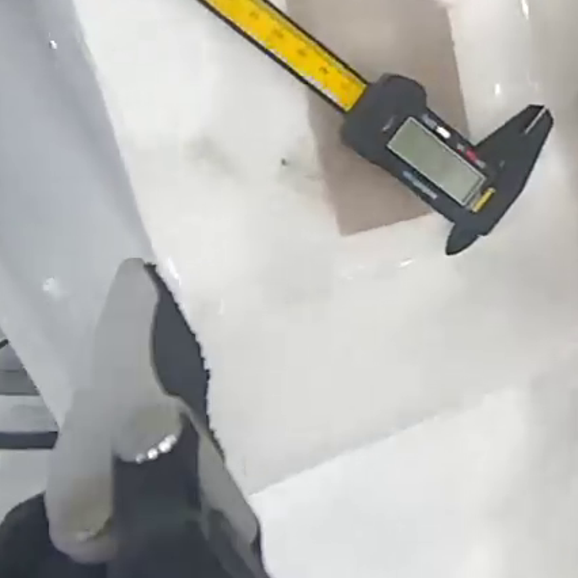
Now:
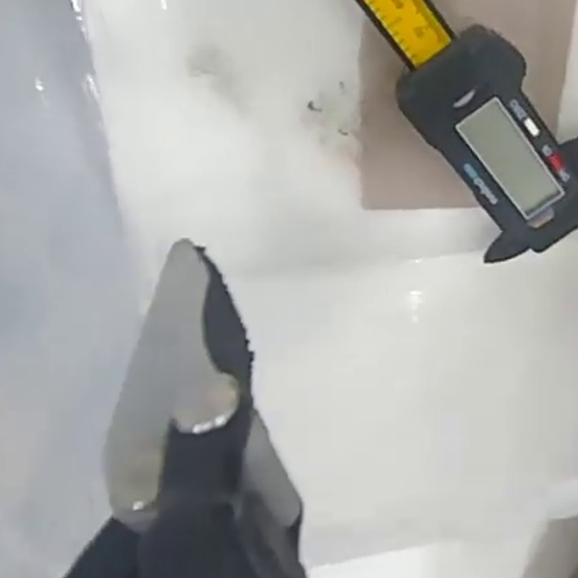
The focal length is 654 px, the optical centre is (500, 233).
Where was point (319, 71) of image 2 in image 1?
[283, 135]
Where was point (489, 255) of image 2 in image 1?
[449, 248]
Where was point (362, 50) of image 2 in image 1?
[310, 112]
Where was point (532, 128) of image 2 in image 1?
[444, 133]
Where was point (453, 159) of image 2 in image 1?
[393, 170]
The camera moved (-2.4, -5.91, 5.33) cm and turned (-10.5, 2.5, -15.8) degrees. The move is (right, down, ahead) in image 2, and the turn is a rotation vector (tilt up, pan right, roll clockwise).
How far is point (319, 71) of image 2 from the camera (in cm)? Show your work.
In image 1: (283, 135)
Lens distortion: small
Without the rotation = (283, 135) rotated by (10.5, -2.5, 15.8) degrees = (293, -58)
Shift in y = -58 - 71 = -129 px
Pixels from centre = -58 - 233 = -291 px
Depth = (focal length × move down - pixels from centre × move ahead) / shift = (654 × (-5.91) - (-291) × 5.33) / (-129) = (-3865.14 - (-1551.03)) / (-129) = -2314.11 / (-129) = 17.9 cm
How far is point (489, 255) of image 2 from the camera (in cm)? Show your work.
In image 1: (449, 248)
Lens distortion: small
Without the rotation = (449, 248) rotated by (10.5, -2.5, 15.8) degrees = (434, 110)
Shift in y = 110 - 255 = -145 px
Pixels from centre = 110 - 233 = -123 px
Depth = (focal length × move down - pixels from centre × move ahead) / shift = (654 × (-5.91) - (-123) × 5.33) / (-145) = (-3865.14 - (-655.59)) / (-145) = -3209.55 / (-145) = 22.1 cm
